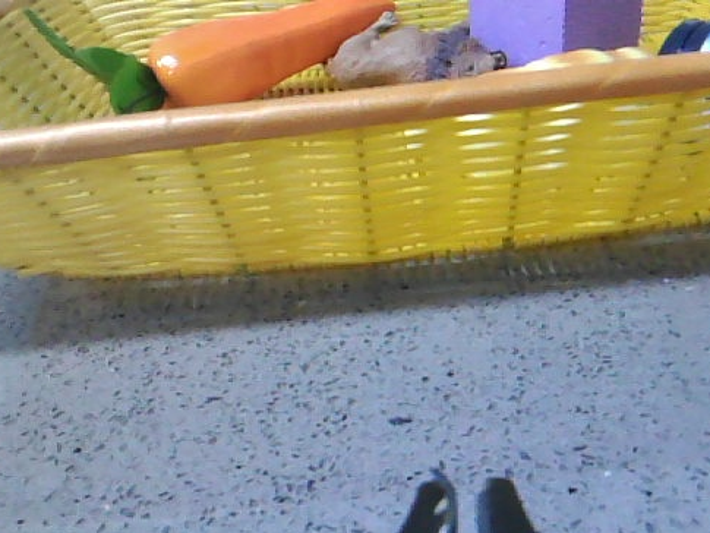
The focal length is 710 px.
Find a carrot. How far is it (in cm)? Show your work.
Pixel: (227, 59)
Endpoints: (155, 74), (355, 34)
Size in the image = sqrt((355 - 155)^2 + (74 - 34)^2) = 204 px
Actual size: about 10.4 cm
Distance from the camera = focal length * actual size / size in the image = 710 * 10.4 / 204 = 36.2 cm
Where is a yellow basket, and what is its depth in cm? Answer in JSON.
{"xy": [312, 176], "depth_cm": 20.0}
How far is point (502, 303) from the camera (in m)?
0.236
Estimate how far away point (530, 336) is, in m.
0.222
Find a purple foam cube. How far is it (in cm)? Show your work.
Pixel: (530, 30)
Endpoints: (472, 32), (639, 32)
Size in the image = 639 - 472 = 167 px
Actual size: about 8.2 cm
Distance from the camera = focal length * actual size / size in the image = 710 * 8.2 / 167 = 34.9 cm
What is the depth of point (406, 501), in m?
0.173
